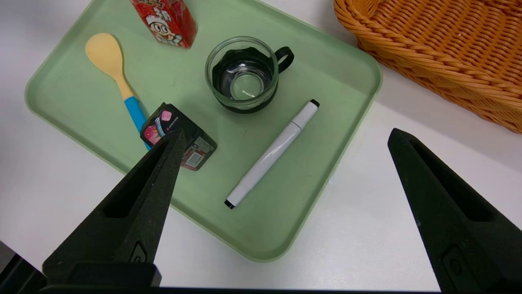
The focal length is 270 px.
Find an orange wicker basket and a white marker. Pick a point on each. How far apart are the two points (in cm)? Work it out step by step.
Orange wicker basket: pixel (446, 41), depth: about 30.8 cm
White marker: pixel (294, 128), depth: about 29.4 cm
Gap across the image: about 20.8 cm
Depth gap = 30.8 - 29.4 = 1.4 cm
Total distance = sqrt(gap across the image^2 + depth gap^2) = sqrt(20.8^2 + 1.4^2) = 20.8 cm
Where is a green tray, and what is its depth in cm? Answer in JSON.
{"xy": [332, 76], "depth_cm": 32.1}
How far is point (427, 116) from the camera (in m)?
0.307
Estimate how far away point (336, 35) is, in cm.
33.2
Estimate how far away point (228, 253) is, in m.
0.288
